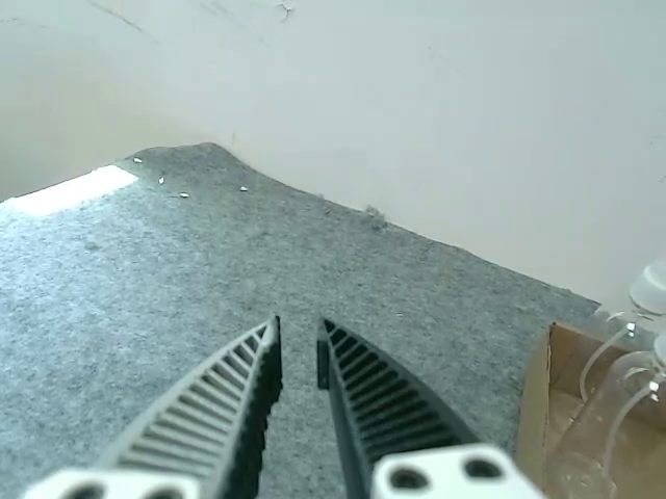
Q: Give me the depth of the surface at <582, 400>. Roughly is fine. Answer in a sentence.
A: From the viewpoint of this photo, the surface at <582, 400> is 13 in away.
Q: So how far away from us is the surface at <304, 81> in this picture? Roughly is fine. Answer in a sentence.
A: The surface at <304, 81> lies at roughly 20 in from the camera.
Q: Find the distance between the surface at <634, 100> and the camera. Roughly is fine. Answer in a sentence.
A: Along the camera's viewing axis, the surface at <634, 100> is 15 in out.
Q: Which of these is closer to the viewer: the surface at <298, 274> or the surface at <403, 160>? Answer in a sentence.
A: Comparing how far the surface at <298, 274> and the surface at <403, 160> are from the camera, the nearer is the surface at <298, 274>.
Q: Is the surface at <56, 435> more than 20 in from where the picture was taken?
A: no
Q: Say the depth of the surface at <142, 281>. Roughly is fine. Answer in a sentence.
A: In this image, the depth of the surface at <142, 281> is roughly 15 in.
